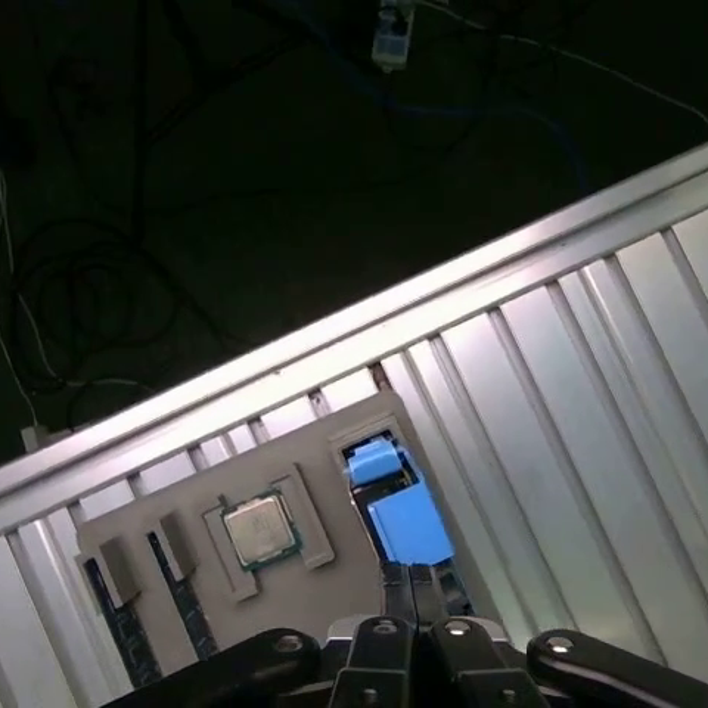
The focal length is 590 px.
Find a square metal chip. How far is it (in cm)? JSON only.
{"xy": [263, 537], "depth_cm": 32.8}
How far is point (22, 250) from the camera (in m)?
1.211
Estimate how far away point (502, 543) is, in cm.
35.0
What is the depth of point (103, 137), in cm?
122.0
